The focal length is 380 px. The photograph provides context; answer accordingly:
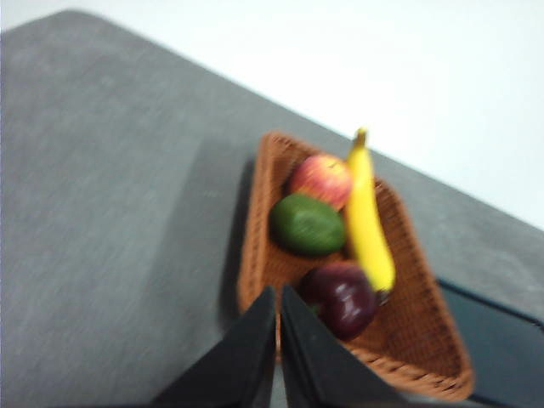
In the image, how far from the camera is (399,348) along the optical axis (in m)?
0.345

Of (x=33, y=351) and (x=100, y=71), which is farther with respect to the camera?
(x=100, y=71)

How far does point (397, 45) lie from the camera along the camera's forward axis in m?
0.683

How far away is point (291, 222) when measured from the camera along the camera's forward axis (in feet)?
1.177

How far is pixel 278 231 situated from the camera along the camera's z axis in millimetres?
366

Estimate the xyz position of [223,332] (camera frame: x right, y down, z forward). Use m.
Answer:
(-0.042, 0.098, 0.295)

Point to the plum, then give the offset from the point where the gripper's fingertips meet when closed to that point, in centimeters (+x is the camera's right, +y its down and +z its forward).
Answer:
[342, 297], offset (4.8, 4.2, 17.2)

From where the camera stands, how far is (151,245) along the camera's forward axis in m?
0.328

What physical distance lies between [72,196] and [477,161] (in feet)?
2.538

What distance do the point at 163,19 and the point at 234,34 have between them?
12.2 centimetres

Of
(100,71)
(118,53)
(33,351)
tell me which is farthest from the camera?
(118,53)

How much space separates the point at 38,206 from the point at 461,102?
72.0 centimetres

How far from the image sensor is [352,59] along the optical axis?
0.699m

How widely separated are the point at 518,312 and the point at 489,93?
41.1cm

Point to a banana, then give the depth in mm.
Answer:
(367,217), 429 mm

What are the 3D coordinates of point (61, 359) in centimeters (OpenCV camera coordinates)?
(-12.8, 9.2, 23.0)

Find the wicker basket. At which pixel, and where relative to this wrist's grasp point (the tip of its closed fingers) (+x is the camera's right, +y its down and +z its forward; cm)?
[425, 358], offset (12.1, 9.8, 19.9)

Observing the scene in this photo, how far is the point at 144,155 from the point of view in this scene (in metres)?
0.420

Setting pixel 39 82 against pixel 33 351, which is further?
pixel 39 82

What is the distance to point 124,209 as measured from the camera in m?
0.345
